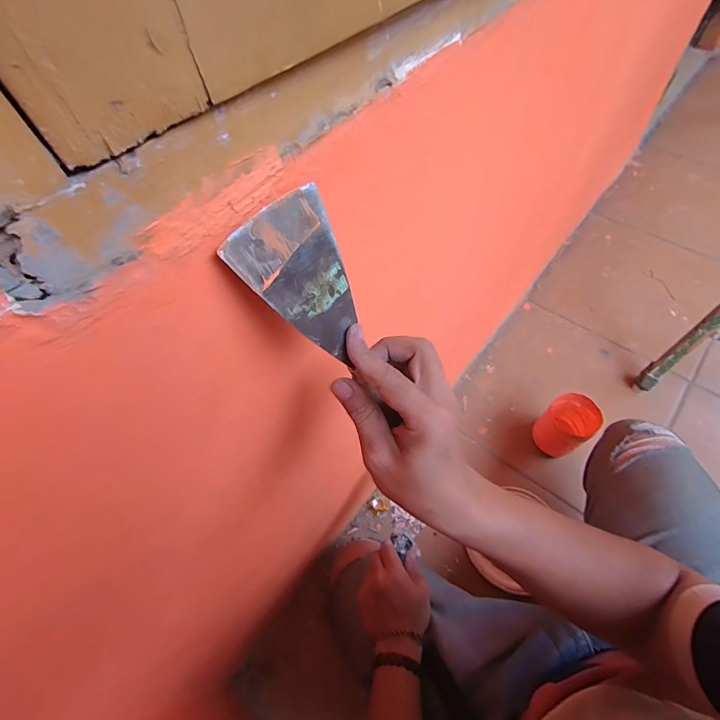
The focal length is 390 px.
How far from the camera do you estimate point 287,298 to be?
0.230m

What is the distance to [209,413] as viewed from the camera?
0.273 metres

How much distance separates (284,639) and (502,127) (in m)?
1.219

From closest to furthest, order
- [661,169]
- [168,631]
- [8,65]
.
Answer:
[8,65], [168,631], [661,169]

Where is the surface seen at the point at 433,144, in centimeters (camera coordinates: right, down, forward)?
(18.8, -55.0, 100.5)

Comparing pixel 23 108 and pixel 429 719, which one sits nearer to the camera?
pixel 23 108

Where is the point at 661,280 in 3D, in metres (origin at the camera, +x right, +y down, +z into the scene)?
(0.773, -0.204, 1.010)

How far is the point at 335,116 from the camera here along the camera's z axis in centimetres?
22.1

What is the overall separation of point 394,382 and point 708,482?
0.538m

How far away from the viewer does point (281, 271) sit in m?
0.224

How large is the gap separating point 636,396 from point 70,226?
102.0cm

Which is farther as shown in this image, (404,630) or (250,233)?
(404,630)

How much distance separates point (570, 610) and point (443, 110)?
1049 mm

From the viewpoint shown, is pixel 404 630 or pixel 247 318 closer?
pixel 247 318

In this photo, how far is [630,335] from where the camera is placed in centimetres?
93.5

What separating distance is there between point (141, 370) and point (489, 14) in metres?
0.337

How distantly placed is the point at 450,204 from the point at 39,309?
104.9cm

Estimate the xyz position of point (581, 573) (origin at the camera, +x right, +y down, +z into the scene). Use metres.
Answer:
(0.162, 0.157, 0.289)

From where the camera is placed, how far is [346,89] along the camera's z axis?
21.5 cm

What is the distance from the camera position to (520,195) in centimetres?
105.0

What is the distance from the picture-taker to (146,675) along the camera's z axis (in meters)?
0.368

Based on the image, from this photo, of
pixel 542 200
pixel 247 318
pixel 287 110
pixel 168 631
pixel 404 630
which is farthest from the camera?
pixel 542 200

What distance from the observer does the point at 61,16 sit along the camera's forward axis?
118 mm
